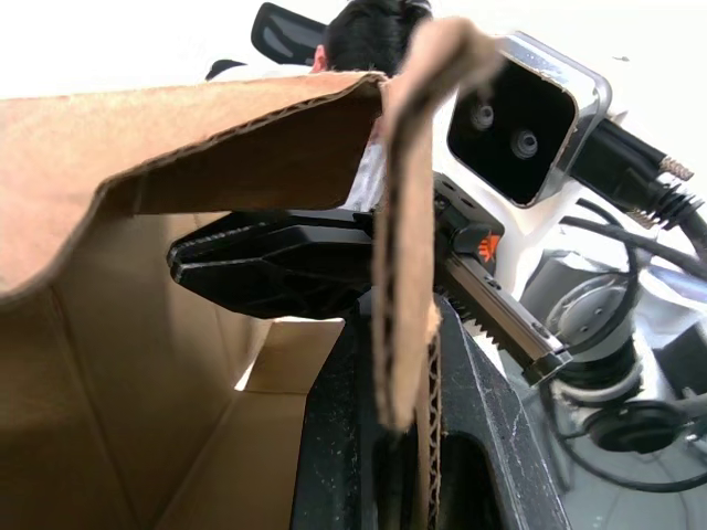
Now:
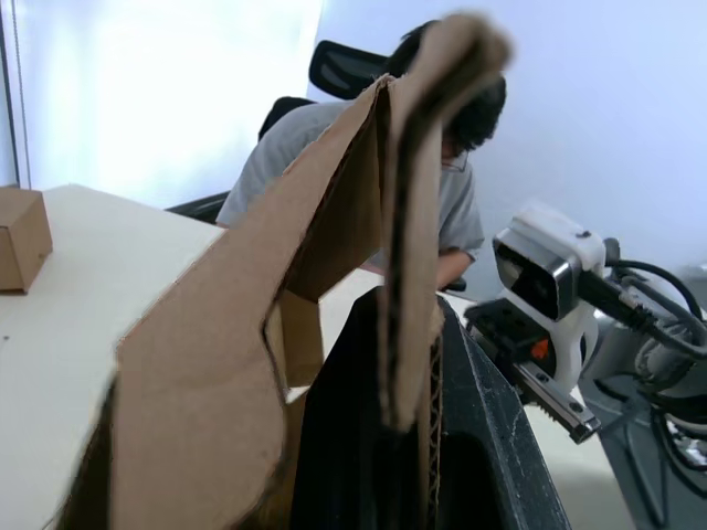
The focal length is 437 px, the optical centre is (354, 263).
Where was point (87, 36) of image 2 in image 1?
out of view
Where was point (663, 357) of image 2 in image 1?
[569, 324]
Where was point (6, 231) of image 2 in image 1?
out of view
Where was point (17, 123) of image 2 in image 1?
out of view
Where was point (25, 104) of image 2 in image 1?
out of view
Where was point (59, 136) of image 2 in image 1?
out of view
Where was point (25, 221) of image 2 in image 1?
out of view
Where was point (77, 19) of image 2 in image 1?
out of view
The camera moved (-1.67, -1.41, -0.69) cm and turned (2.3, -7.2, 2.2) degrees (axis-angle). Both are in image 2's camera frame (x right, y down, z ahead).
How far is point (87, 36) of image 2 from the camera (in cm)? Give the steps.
Same point in image 1: out of view, so can't triangulate
Depth by eye ≈ 85.9 cm
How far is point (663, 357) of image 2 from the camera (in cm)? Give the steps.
Same point in image 1: (569, 324)
Lens distortion: small
Corrected for the turn = (569, 324) rotated by (-2.3, 7.2, -2.2) degrees = (647, 337)
Shift in y = 337 - 357 = -20 px
Pixels from centre = 337 - 263 = 74 px
Depth = (focal length × move down - pixels from centre × move ahead) / shift = (437 × (-1.41) - 74 × (-0.69)) / (-20) = (-616.17 - (-51.06)) / (-20) = -565.11 / (-20) = 28.3 cm
